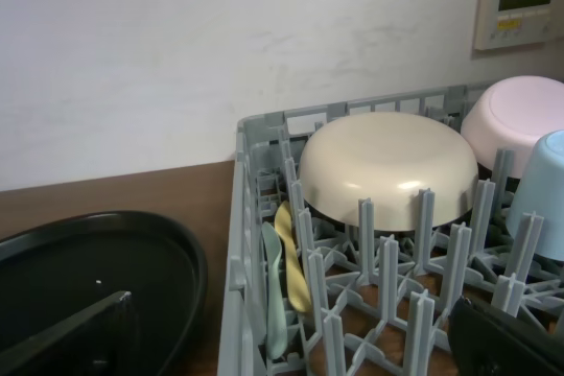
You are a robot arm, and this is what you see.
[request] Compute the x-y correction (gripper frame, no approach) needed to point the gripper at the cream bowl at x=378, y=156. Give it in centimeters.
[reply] right: 8.3 cm, then down: 4.1 cm
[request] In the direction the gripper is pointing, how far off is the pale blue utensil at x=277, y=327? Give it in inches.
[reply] 4.7 in
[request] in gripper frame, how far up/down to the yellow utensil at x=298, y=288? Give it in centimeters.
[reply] down: 13.0 cm
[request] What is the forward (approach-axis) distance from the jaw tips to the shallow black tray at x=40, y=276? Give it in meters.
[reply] 0.237 m
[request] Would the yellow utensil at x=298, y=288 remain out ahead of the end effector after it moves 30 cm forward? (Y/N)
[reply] N
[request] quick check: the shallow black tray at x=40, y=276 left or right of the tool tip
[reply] left
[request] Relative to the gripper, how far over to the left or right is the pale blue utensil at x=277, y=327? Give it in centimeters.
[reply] left: 1.3 cm
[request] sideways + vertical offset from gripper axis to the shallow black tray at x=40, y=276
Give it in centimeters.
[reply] left: 29.6 cm, then down: 18.5 cm
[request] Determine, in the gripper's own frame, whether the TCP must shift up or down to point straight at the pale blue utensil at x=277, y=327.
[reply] down
